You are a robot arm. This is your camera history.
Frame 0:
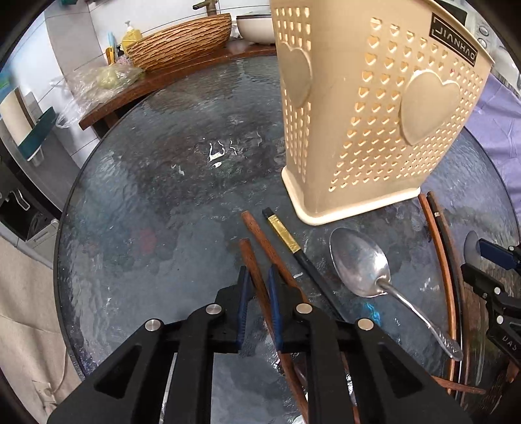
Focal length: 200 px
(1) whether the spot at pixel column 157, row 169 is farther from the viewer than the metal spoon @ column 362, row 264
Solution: Yes
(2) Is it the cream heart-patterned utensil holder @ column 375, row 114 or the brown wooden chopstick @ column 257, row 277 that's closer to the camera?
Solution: cream heart-patterned utensil holder
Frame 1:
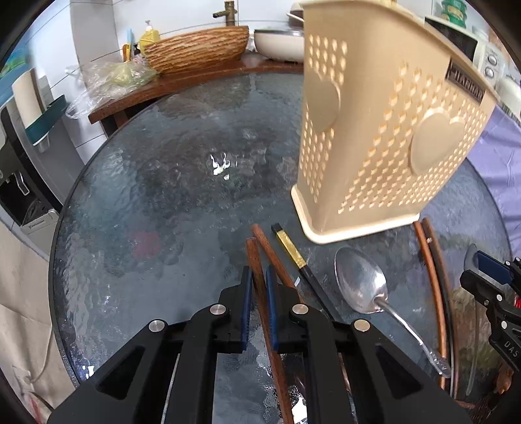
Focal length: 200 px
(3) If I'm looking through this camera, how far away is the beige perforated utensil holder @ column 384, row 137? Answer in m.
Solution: 0.071
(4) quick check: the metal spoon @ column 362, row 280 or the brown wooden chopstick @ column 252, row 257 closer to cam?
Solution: metal spoon
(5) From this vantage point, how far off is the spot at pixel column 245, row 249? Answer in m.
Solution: 0.150
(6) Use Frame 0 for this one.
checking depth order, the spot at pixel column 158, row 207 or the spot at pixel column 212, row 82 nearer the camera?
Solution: spot at pixel column 158, row 207
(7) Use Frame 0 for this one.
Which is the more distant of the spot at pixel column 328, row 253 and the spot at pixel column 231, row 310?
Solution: spot at pixel column 328, row 253
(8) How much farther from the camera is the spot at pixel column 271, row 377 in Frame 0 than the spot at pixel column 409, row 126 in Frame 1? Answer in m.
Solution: 0.030
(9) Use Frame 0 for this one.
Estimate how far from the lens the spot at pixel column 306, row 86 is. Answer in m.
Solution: 0.066
